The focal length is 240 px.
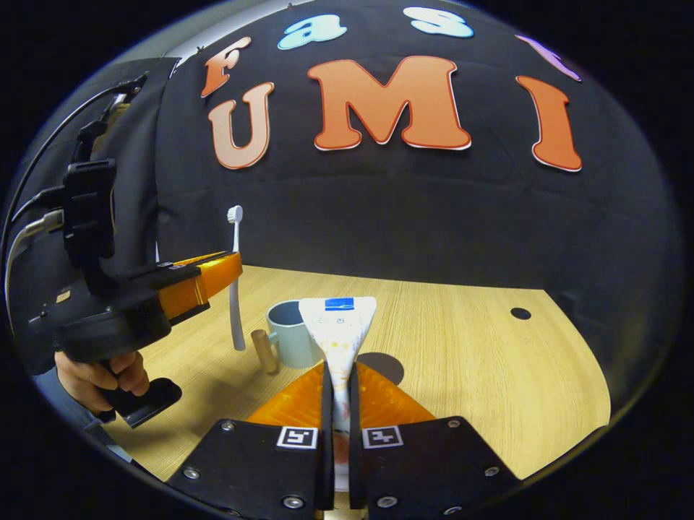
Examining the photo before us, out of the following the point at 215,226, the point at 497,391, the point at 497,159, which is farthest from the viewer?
the point at 215,226

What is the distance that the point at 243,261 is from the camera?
0.772 meters

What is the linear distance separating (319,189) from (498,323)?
0.549 meters

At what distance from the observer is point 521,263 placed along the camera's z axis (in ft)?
1.508

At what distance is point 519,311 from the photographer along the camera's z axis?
41.4 centimetres

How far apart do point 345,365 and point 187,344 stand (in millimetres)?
449

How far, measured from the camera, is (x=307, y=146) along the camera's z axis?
1.643 ft

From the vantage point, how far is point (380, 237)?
0.569 meters

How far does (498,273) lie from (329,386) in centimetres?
56.4

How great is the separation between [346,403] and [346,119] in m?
0.558

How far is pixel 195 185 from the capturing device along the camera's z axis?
25.89 inches

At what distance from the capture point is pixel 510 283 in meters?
0.498

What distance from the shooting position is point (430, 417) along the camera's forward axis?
0.071 meters

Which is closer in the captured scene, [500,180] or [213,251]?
[500,180]

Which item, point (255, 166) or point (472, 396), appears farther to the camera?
point (255, 166)

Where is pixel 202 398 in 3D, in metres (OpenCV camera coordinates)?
(-0.233, 0.254, 0.252)

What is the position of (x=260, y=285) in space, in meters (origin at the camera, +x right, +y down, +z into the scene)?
(-0.251, 0.084, 0.636)

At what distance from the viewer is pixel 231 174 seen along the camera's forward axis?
61.6 centimetres

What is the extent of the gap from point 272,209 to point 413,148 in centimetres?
42.4

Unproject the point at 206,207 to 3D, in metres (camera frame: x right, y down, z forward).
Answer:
(-0.505, -0.220, 0.704)

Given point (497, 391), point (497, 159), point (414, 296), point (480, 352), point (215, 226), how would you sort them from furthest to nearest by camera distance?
1. point (215, 226)
2. point (414, 296)
3. point (497, 159)
4. point (480, 352)
5. point (497, 391)

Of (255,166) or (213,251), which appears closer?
(255,166)

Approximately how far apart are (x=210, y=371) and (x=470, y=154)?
0.704 metres
